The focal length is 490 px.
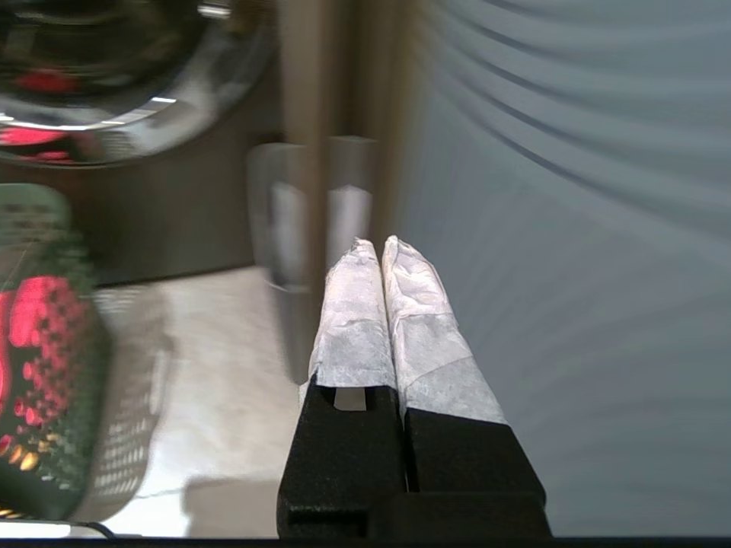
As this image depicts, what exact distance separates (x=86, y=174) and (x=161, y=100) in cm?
17.0

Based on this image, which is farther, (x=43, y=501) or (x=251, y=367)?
(x=251, y=367)

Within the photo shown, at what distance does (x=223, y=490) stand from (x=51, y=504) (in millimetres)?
221

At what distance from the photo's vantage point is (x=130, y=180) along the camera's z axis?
0.706 m

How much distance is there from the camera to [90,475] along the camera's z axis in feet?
2.261

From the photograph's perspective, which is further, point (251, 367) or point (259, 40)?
point (251, 367)

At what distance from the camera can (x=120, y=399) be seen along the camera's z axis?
0.770 meters

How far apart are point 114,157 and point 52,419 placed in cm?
35.3

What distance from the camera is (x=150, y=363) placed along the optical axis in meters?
0.811

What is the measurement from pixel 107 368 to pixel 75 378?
0.444ft

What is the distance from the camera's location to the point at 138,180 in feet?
2.331

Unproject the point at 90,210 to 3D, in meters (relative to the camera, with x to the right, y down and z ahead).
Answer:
(-0.425, -0.098, 0.731)

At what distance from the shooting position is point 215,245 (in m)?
0.861

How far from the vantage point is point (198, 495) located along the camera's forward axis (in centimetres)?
69.8

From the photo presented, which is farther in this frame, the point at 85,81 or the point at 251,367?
the point at 251,367

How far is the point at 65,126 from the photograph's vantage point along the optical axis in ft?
2.002

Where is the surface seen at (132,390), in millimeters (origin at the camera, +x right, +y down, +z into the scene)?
(-385, 190, 781)

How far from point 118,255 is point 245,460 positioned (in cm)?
40.6

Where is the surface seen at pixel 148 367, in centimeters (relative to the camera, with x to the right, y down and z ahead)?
(-36.9, 15.9, 80.7)

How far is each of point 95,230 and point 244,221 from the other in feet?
0.778

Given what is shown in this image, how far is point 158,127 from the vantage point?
645 millimetres
